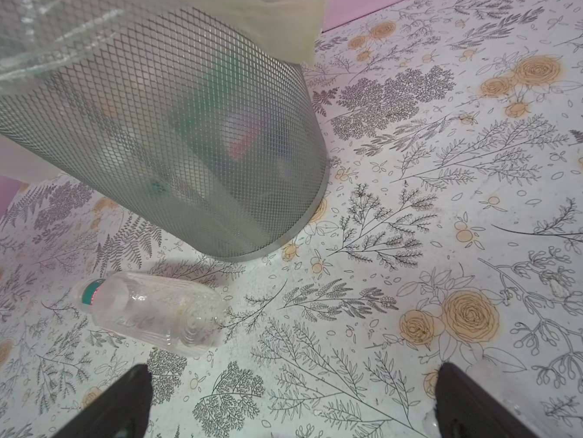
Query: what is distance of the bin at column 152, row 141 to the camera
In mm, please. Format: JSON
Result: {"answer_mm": 186}
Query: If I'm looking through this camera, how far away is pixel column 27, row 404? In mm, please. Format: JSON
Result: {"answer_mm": 372}
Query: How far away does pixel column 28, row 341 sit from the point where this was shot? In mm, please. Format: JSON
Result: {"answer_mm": 428}
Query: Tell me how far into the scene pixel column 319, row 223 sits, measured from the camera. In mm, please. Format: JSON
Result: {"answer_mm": 332}
